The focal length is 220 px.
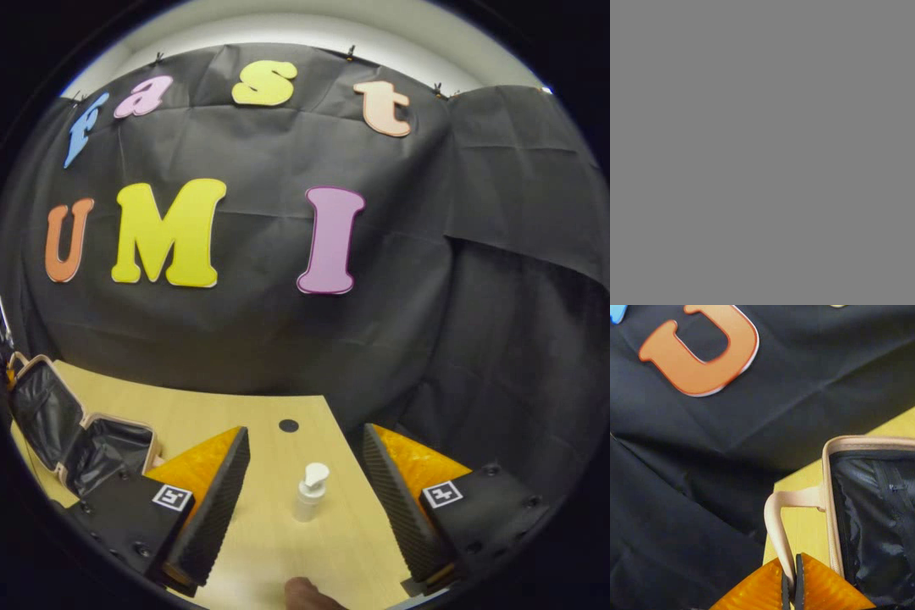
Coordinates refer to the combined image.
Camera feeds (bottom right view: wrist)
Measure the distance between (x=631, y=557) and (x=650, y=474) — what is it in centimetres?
26.4

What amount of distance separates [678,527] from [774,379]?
0.490 metres

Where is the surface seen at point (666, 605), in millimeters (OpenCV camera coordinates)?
(-287, 445, 407)

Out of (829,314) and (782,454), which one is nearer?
(829,314)

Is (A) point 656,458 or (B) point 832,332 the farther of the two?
(A) point 656,458

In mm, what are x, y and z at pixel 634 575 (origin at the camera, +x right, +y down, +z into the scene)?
(-357, 337, 404)

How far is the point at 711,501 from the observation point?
613mm

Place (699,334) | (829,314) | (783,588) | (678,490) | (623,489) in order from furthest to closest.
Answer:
(678,490)
(623,489)
(699,334)
(829,314)
(783,588)

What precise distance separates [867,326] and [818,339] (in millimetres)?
120

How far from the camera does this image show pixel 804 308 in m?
0.351

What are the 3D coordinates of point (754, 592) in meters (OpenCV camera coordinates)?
(-0.007, 0.076, 0.087)

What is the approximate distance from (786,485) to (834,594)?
49.1 centimetres

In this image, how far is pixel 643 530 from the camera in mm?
475

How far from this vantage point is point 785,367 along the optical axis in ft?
1.431

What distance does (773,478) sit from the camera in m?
0.612

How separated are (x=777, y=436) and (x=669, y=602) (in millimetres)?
601

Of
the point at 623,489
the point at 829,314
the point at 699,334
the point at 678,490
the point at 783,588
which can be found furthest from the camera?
the point at 678,490

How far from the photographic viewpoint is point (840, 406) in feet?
1.517

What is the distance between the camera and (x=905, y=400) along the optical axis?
0.421 m

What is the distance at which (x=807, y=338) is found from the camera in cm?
39.0

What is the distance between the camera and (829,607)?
0.069 m

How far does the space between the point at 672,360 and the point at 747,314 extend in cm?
22.2
